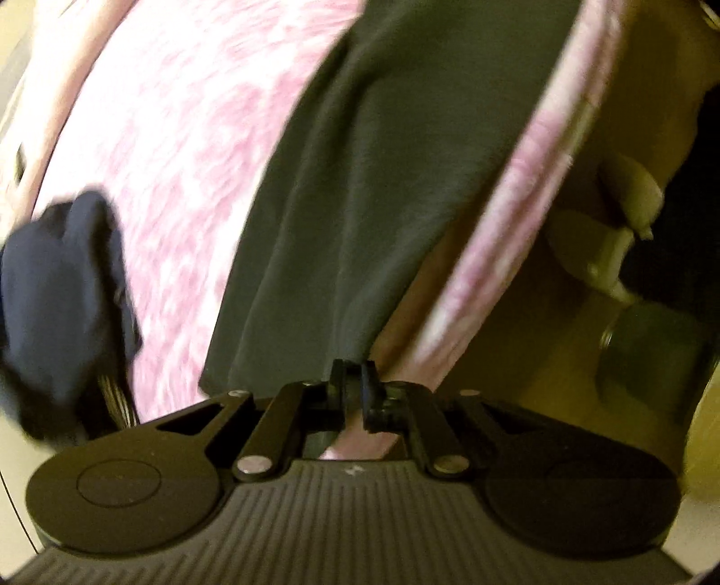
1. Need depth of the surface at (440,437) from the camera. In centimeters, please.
6.9 cm
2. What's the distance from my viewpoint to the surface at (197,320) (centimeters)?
30.1 cm
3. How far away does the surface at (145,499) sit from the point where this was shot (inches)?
1.7 in
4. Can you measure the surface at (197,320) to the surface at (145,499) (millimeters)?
284 mm
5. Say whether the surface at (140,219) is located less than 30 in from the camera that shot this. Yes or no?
yes
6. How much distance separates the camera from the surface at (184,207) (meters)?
0.322 m
